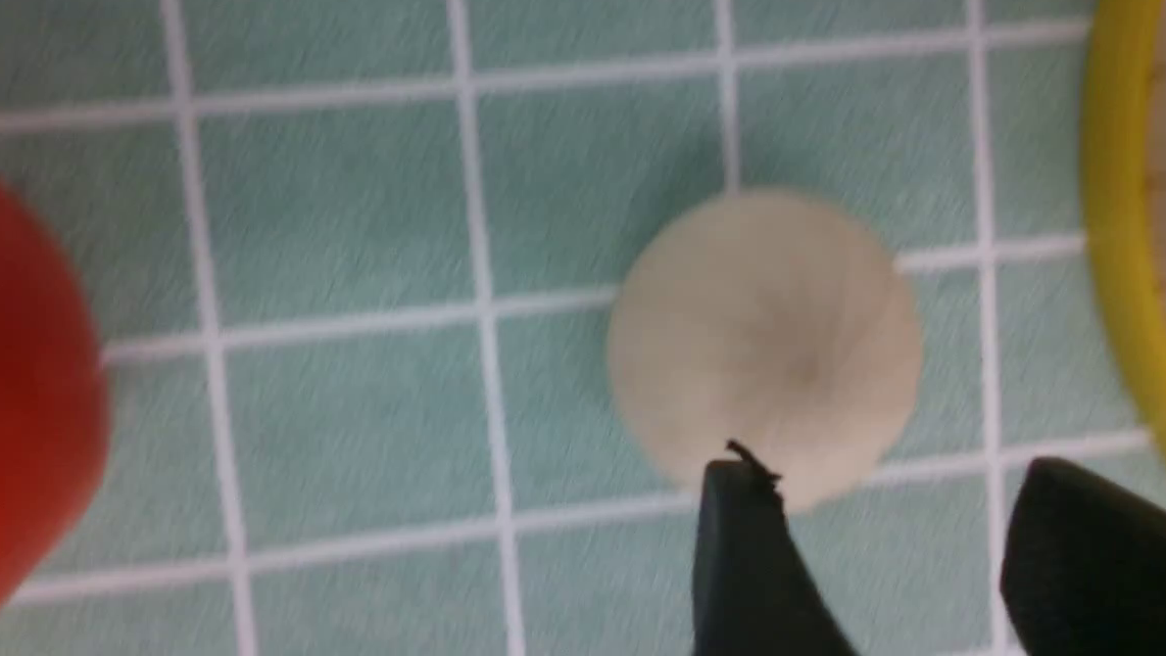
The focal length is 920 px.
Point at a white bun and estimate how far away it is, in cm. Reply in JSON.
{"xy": [766, 337], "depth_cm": 13.7}
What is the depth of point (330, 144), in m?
0.16
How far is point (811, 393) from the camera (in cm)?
13.7
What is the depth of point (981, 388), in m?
0.18
